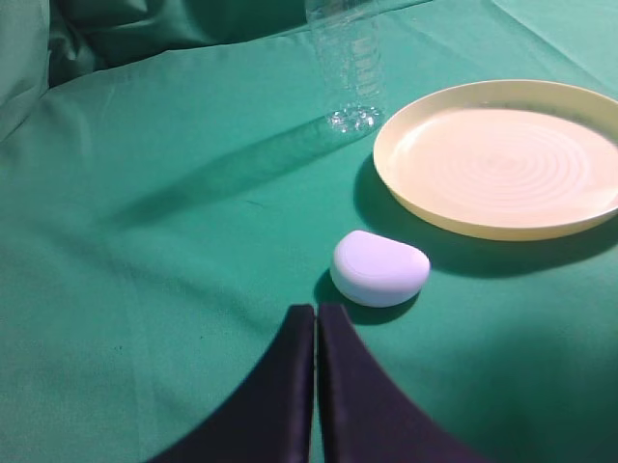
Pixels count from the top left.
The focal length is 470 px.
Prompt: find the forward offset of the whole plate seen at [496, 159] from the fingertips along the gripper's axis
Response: About 249 mm along the axis.

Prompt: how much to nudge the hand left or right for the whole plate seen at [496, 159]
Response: Should be 137 mm to the right.

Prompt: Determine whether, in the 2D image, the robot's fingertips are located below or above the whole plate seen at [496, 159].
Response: In the 2D image, the robot's fingertips are below the whole plate seen at [496, 159].

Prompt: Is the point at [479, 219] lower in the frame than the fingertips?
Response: No.

